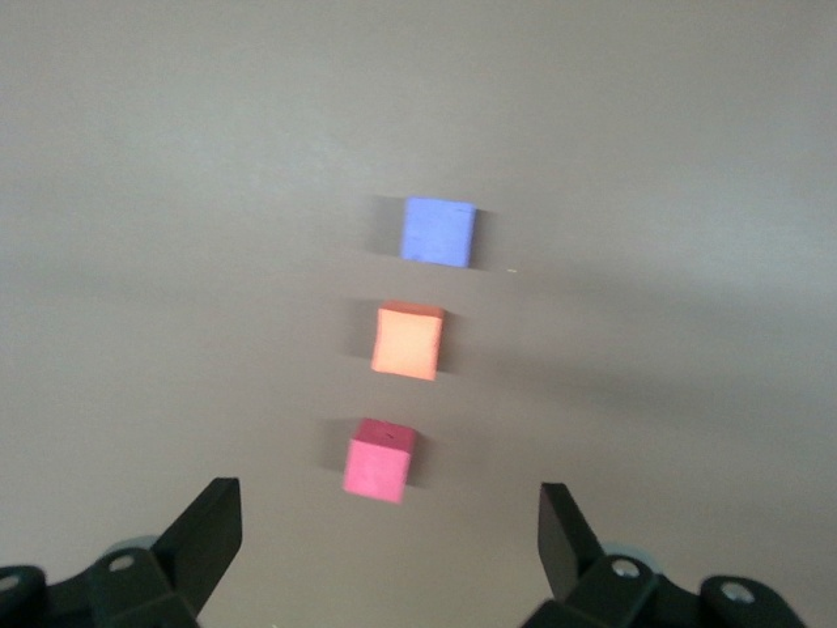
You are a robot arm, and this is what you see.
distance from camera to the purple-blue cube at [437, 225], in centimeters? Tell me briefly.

The camera is separated from the purple-blue cube at [437, 225] by 47.1 centimeters.

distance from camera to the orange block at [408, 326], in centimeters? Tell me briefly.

The camera is separated from the orange block at [408, 326] by 48.8 centimeters.

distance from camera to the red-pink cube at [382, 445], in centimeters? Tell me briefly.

The camera is separated from the red-pink cube at [382, 445] by 52.0 centimeters.

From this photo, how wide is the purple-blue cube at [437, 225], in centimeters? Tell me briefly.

Side to side, the width of the purple-blue cube at [437, 225] is about 6.3 centimeters.

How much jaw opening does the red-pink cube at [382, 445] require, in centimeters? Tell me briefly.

The true width of the red-pink cube at [382, 445] is 6.3 centimeters.

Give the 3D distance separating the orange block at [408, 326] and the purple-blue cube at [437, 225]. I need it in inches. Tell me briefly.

distance from the orange block at [408, 326] to the purple-blue cube at [437, 225] is roughly 3.9 inches

